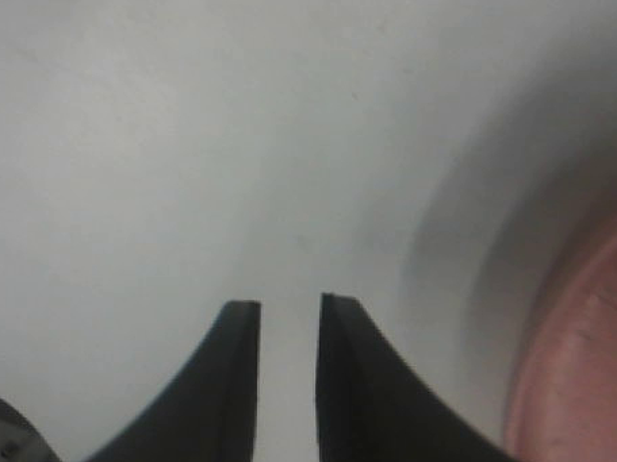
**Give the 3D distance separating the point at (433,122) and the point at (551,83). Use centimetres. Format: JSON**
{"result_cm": 3.7}

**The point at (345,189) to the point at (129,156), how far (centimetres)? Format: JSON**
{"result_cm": 7.1}

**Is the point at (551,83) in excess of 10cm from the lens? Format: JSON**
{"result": true}

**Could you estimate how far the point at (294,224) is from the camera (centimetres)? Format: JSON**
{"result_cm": 21.8}

